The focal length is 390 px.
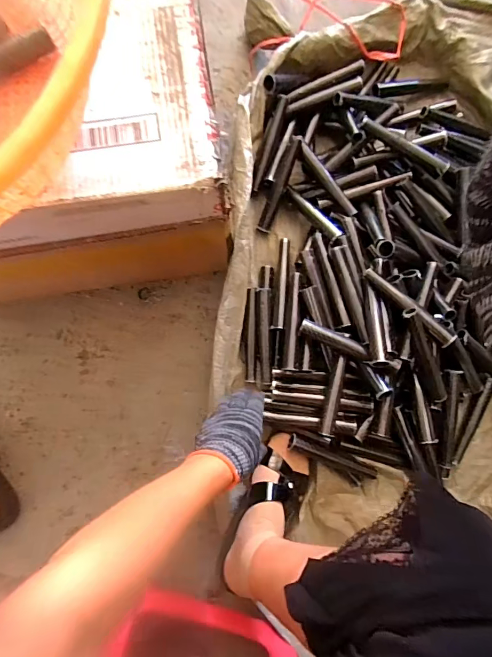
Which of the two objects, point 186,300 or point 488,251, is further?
point 186,300

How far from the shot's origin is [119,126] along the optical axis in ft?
1.207

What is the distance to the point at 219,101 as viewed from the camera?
0.676 m

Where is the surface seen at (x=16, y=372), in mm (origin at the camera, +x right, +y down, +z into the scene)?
(-373, 72, 634)

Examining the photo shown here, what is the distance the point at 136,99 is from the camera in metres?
0.371

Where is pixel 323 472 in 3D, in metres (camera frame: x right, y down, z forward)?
(0.121, 0.226, 0.612)

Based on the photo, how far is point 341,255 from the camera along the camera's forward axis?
59.0cm

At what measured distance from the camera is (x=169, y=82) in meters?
0.375

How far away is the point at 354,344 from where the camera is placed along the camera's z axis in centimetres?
55.2

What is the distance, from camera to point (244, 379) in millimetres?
621

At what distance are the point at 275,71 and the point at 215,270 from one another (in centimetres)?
32.0

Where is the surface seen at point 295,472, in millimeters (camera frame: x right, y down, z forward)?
(77, 223, 605)

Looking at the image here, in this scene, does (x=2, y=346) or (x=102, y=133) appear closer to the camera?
(x=102, y=133)

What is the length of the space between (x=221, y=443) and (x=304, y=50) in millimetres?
600

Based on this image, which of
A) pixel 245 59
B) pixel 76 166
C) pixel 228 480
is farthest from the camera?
pixel 245 59

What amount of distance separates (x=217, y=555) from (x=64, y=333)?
0.428 m

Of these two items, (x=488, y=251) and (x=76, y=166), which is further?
(x=76, y=166)

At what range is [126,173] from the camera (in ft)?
1.193

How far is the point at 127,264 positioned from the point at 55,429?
0.288 meters

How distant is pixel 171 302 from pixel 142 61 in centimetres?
35.0

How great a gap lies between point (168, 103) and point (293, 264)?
0.327 m

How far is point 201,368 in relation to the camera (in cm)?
63.8

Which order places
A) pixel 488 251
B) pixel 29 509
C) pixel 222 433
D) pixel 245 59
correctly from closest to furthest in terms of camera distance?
pixel 488 251
pixel 222 433
pixel 29 509
pixel 245 59
